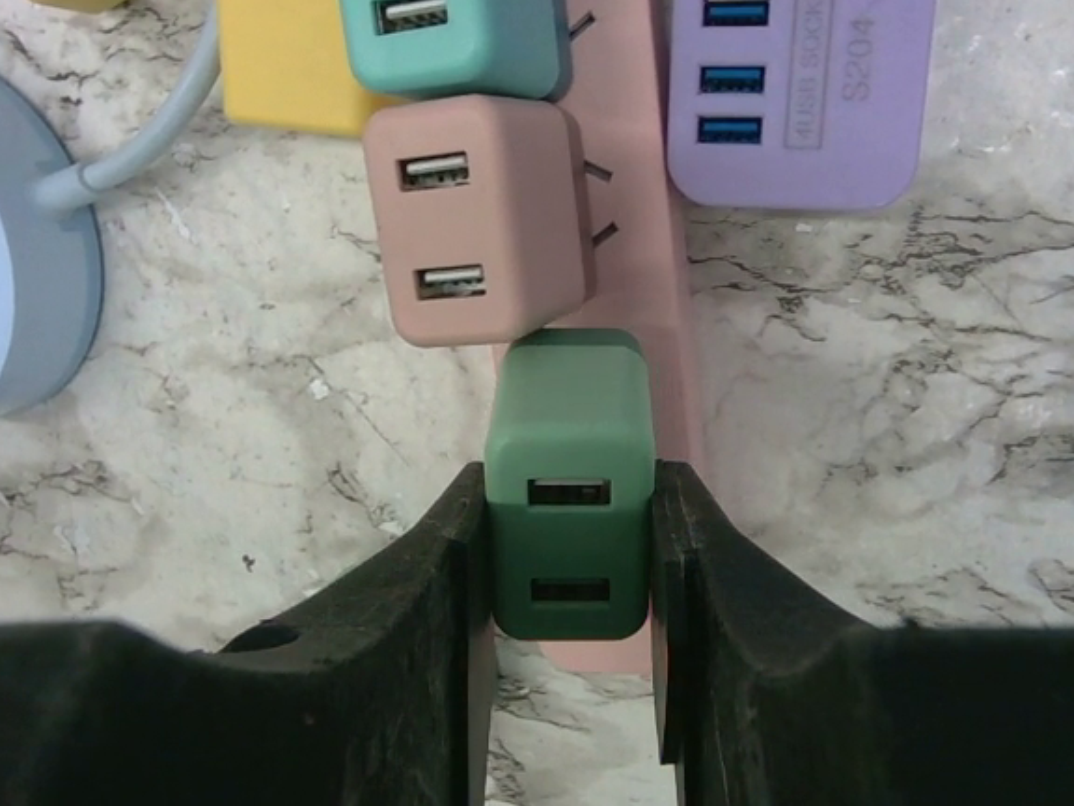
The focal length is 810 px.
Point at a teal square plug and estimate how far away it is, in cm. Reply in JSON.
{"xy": [569, 443], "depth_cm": 11.9}
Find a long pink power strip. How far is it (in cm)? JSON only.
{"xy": [614, 101], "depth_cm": 16.5}
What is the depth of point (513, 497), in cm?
12.1
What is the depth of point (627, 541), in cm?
12.3
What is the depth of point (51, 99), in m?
0.23
